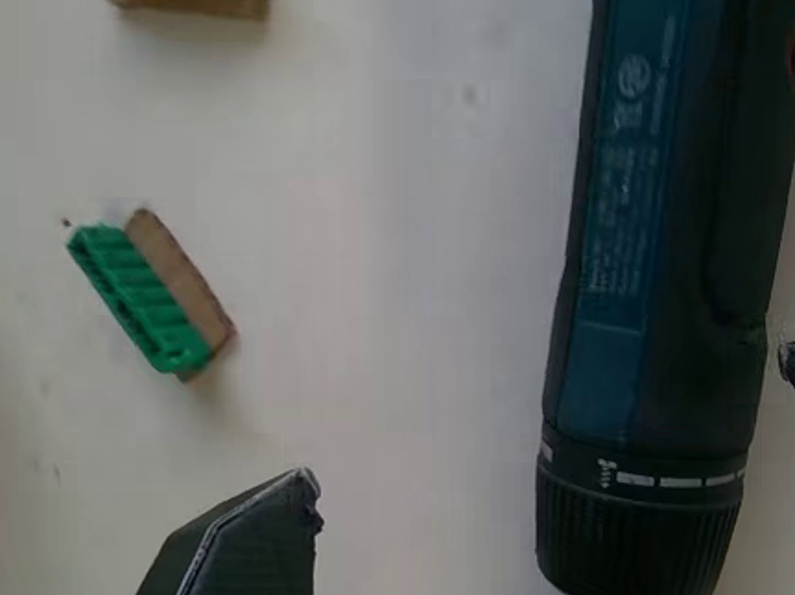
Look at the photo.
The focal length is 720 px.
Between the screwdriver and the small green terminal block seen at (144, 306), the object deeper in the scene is the small green terminal block.
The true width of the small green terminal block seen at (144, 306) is 13 millimetres.
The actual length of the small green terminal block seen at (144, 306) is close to 44 millimetres.
